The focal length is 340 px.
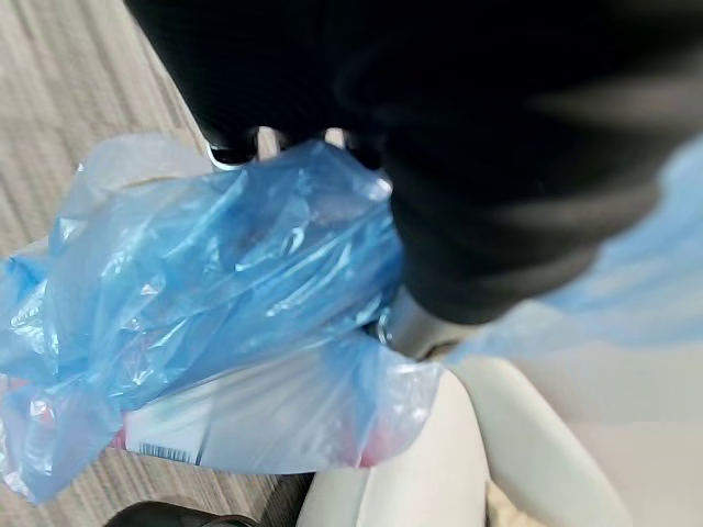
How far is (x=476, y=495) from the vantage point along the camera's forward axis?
85.7 centimetres

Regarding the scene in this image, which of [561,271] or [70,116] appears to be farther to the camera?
[70,116]

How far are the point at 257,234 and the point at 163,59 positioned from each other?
5.2 centimetres

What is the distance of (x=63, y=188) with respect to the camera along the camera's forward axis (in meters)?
0.632

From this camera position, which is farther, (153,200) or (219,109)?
(153,200)

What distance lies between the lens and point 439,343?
105 mm

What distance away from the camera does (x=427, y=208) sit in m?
0.061

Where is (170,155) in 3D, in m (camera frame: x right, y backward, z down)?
(-0.073, -0.134, -0.050)

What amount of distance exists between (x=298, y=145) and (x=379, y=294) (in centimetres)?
5.2

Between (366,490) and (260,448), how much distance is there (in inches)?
24.76

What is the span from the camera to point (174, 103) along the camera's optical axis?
0.846 metres

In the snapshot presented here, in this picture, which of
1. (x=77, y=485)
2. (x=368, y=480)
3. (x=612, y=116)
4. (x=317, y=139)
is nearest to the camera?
(x=612, y=116)

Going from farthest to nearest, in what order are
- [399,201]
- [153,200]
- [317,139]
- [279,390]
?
[279,390]
[153,200]
[317,139]
[399,201]

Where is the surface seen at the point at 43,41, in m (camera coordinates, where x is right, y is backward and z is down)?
(-0.609, -0.646, -0.468)

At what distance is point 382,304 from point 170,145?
0.122 m

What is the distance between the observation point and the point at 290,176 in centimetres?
10.8

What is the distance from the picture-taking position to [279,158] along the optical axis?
0.356 ft

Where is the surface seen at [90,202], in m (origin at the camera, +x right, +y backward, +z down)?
(-0.103, -0.132, -0.031)

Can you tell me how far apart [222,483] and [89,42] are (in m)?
0.986

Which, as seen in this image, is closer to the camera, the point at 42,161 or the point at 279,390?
the point at 279,390

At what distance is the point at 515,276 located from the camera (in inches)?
2.58

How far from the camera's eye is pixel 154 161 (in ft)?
0.431

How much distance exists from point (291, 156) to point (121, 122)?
85.9 centimetres
